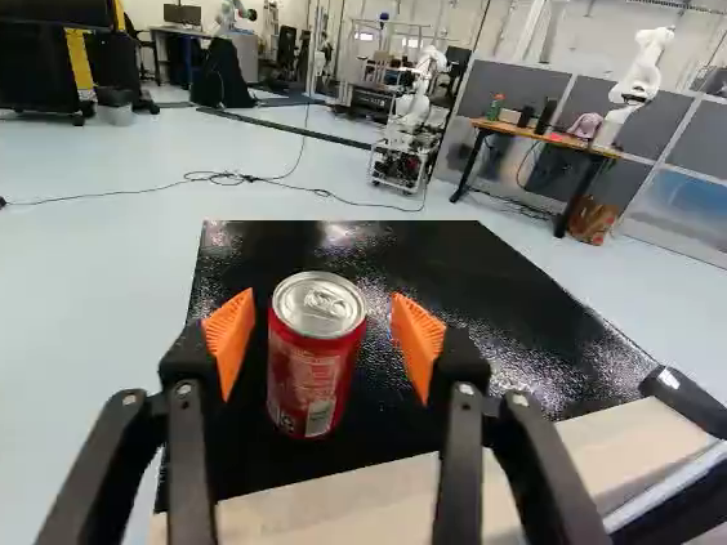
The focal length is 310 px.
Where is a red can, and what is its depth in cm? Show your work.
Location: (316, 370)
Opposite edges: (268, 353), (356, 356)
Span in the image = sqrt((356 - 268)^2 + (356 - 353)^2) = 88 px
True span ≈ 6.1 cm
Depth = focal length * true span / span in the image = 310 * 6.1 / 88 = 21.5 cm
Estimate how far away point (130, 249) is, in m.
1.62
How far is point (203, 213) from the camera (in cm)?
204.5
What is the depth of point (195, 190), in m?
2.33
